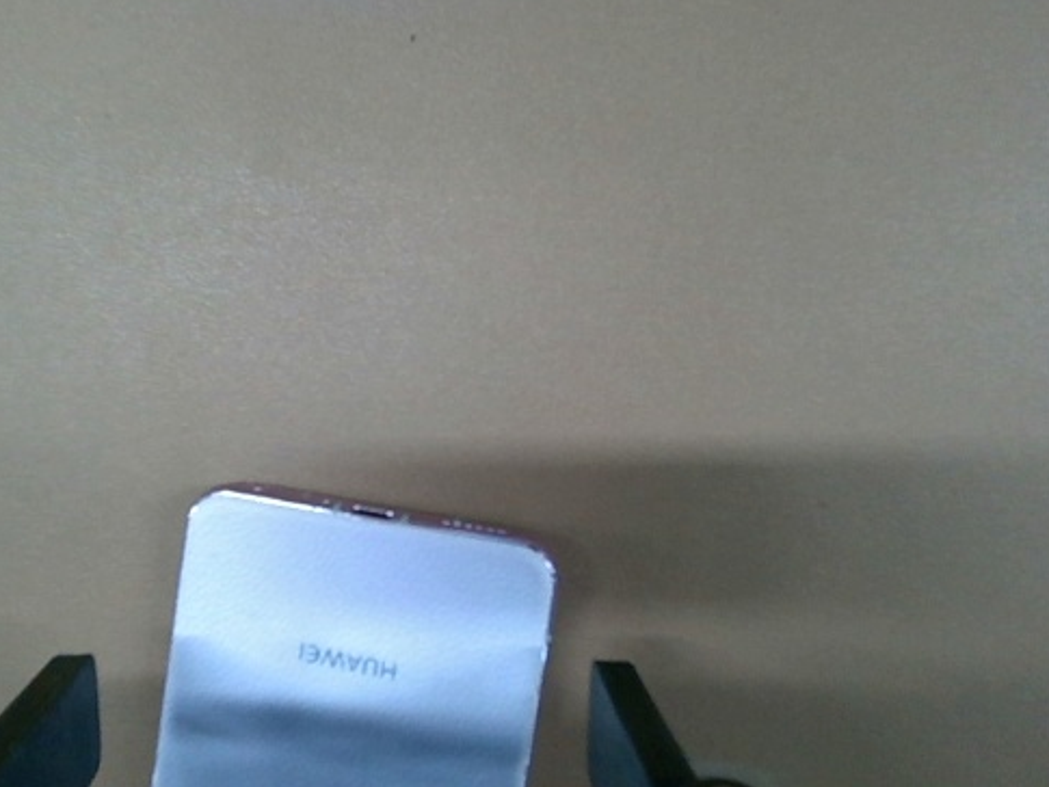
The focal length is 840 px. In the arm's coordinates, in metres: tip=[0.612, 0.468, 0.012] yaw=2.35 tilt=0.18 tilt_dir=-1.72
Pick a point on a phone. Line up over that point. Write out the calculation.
Phone: pixel (351, 688)
Spot straight below the gripper: (352, 681)
Gap right in the picture ≈ -0.001 m
Gap up in the picture ≈ -0.001 m
Picture right, in the arm's axes = (cos(yaw), sin(yaw)) = (cos(2.35), sin(2.35)) = (-0.703, 0.711)
Picture up, in the arm's axes = (-sin(yaw), cos(yaw)) = (-0.711, -0.703)
Move = gap right * picture right + gap up * picture up = -0.001 * (-0.703, 0.711) + (-0.001) * (-0.711, -0.703) = (0.001, 0.000) m
Goal = tip + move = (0.612, 0.468) + (0.001, 0.000) = (0.613, 0.468) m
Distance to move = sqrt(0.001^2 + 0.000^2) = 0.001 m
Lined up already (within 0.02 m)? 0.001 < 0.02, so yes
